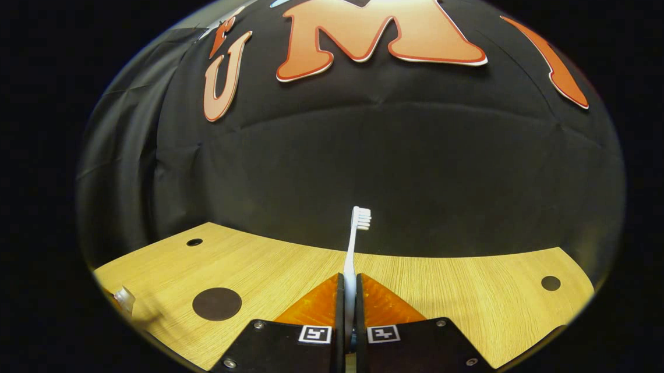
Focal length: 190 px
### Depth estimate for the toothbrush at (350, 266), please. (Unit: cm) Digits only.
14.0

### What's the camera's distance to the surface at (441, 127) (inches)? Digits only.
8.8

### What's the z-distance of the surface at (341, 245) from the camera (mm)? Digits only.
389

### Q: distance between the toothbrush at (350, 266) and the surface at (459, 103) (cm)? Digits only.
27.3

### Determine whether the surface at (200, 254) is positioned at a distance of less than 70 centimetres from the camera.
Yes.

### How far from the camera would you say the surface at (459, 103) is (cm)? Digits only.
19.5

